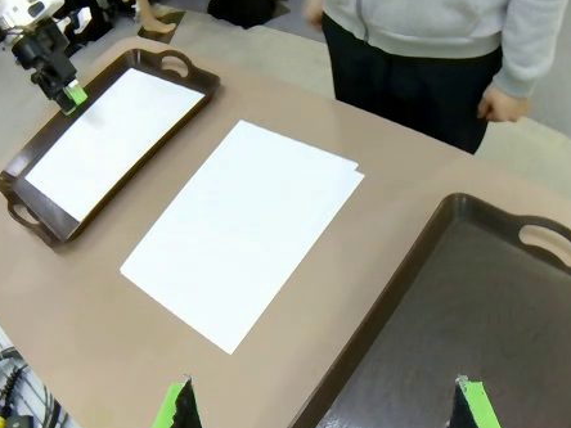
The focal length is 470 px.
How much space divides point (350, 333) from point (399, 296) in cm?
7.0

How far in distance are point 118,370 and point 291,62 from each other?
6.185 ft

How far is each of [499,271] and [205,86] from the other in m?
0.56

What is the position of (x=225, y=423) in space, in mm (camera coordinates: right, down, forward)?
(-70, 231, 476)

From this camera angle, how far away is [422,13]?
61.7 cm

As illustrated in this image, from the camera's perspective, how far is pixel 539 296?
0.47 metres

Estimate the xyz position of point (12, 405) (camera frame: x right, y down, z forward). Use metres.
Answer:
(-0.477, 0.312, 0.650)

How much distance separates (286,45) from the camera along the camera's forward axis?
2.25m

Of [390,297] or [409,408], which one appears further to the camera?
[390,297]

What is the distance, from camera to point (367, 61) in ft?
2.63

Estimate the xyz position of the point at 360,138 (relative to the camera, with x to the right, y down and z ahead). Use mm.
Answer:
(108, -111, 661)

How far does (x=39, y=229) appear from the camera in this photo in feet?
2.19

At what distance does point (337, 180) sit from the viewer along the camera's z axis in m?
0.63

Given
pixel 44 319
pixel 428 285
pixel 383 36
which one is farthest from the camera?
pixel 383 36

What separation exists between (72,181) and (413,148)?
0.55m

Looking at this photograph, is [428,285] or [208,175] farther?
[208,175]

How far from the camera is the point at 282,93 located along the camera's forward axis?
748mm

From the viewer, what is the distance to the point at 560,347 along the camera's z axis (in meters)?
0.43

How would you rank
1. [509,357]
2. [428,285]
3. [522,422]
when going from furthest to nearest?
[428,285] > [509,357] > [522,422]

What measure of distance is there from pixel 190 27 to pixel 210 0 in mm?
308

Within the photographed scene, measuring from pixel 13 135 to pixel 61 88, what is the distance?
219.7 centimetres

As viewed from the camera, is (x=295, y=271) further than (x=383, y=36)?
No

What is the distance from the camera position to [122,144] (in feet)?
2.48
